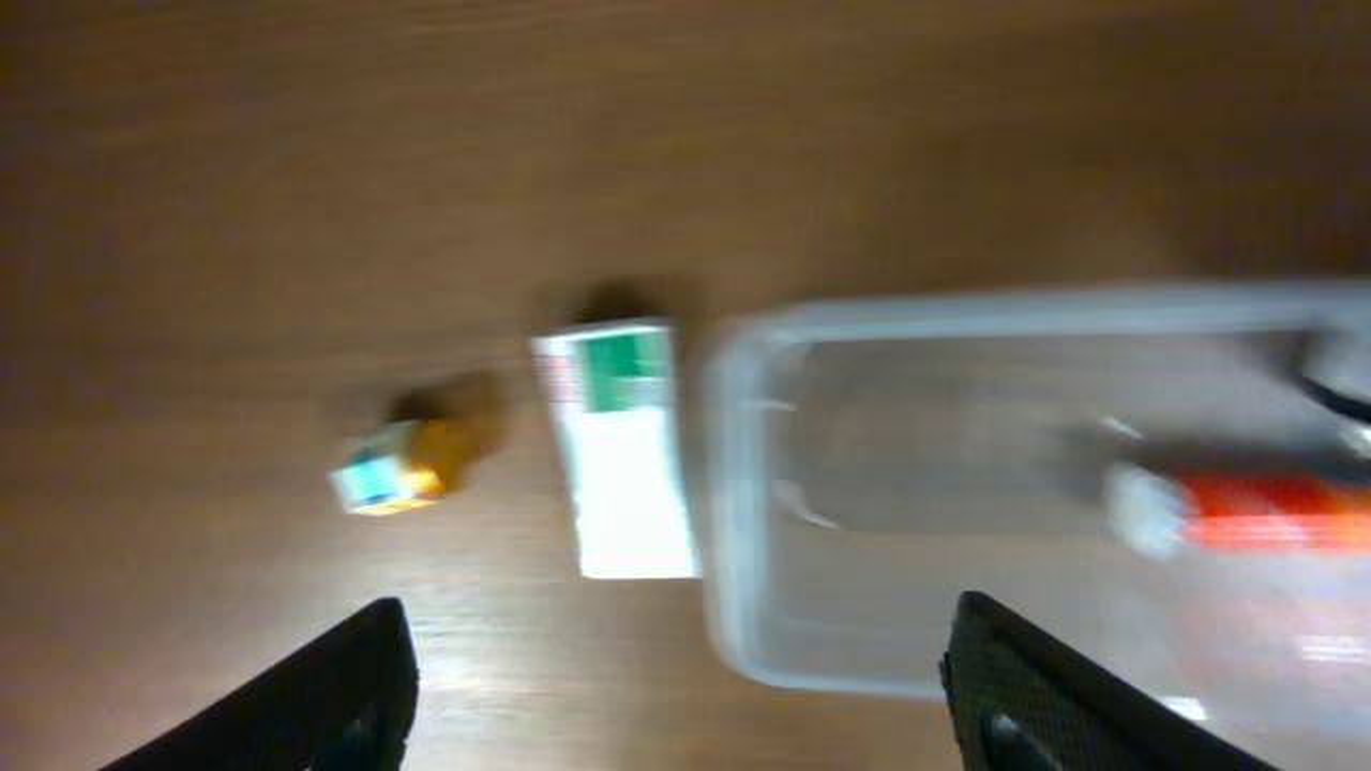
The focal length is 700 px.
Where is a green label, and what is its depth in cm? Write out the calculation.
Position in the image: (622, 360)
Opposite edges: (583, 375), (664, 368)
Size in pixels = √((664 − 583)² + (375 − 368)²) = 81 px
Physical size ≈ 3.6 cm
Distance from the camera = focal length × physical size / size in pixels = 700 × 3.6 / 81 = 31.1 cm
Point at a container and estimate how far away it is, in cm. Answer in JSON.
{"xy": [926, 420], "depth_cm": 31.2}
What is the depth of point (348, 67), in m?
0.321
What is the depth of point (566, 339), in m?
0.304
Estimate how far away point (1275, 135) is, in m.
0.260
